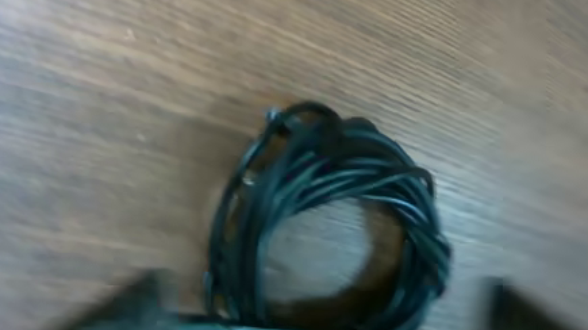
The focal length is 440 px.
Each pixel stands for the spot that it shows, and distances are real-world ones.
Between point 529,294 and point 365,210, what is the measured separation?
114 mm

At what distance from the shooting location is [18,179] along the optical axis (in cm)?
13.4

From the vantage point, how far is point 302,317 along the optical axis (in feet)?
0.569

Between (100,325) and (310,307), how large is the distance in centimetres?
11.4

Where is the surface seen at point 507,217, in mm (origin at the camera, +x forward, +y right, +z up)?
(211, 106, -26)

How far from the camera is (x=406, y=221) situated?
17.3cm

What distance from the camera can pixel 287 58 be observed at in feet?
0.525

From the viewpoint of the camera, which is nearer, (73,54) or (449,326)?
(73,54)

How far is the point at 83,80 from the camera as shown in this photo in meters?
0.137

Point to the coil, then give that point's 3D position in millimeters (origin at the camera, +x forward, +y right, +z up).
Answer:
(327, 236), at (174, 14, -28)

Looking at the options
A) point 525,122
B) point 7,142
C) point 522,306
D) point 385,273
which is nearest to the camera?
point 522,306

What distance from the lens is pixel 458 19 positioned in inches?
7.40

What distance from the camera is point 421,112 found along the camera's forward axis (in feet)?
0.607

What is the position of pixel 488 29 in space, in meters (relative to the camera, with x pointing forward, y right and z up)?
(0.195, 0.091, 0.064)

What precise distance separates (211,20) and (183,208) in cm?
6.4

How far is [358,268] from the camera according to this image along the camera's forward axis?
18.1cm

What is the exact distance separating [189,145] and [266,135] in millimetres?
27

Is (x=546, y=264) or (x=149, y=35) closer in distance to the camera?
(x=149, y=35)
